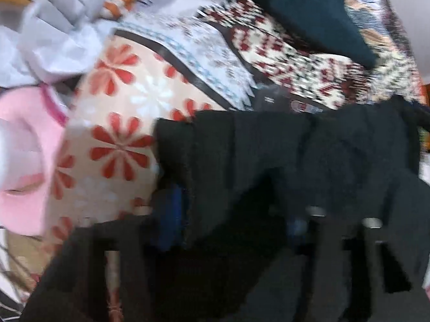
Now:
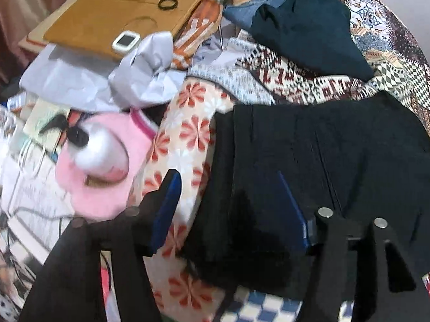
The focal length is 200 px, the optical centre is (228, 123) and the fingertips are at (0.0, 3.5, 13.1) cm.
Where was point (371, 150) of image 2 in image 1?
[386, 177]
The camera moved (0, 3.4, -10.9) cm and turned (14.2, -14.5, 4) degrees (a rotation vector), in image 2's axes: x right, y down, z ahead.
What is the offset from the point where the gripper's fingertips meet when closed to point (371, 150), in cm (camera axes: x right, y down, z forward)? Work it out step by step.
Match in image 1: (386, 177)
Lens distortion: too large to triangulate
Depth ≈ 18.1 cm
Right of the camera ≈ 16.1 cm
Down from the camera ≈ 3.0 cm
Offset = (right, down, depth) - fingertips = (16.1, 3.0, 18.1) - (0.0, 3.5, 13.1) = (16.1, -0.5, 5.0) cm
Between the fingers? no
